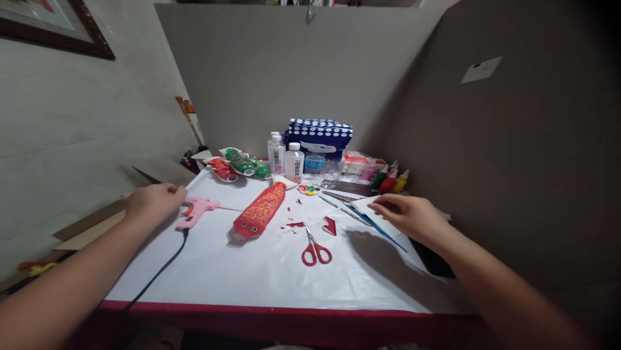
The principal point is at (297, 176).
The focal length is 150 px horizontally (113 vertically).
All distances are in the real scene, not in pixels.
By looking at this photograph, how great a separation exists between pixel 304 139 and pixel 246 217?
0.364 meters

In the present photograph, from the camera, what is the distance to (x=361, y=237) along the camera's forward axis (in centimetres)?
34.2

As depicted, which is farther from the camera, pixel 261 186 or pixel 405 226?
pixel 261 186

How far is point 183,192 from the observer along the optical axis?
1.165 feet

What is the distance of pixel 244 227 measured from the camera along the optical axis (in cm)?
28.9

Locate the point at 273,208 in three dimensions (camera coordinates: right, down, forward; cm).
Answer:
(-5.7, 10.0, 35.4)

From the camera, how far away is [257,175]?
0.548m

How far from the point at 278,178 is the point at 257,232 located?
0.778ft

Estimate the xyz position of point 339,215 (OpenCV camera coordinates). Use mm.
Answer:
(108, 138, 400)

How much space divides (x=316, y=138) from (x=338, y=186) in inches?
9.26

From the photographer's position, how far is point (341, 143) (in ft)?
1.653

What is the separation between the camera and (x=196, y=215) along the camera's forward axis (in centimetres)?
36.5

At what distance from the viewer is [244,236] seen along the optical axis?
288 mm

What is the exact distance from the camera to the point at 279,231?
0.343m

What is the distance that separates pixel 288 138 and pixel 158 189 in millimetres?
441

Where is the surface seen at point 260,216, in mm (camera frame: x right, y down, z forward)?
(-78, 111, 315)

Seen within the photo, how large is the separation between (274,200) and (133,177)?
76.17 inches

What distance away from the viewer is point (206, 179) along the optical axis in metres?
0.559

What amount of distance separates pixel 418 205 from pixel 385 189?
0.943ft

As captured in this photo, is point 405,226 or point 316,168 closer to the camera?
point 405,226
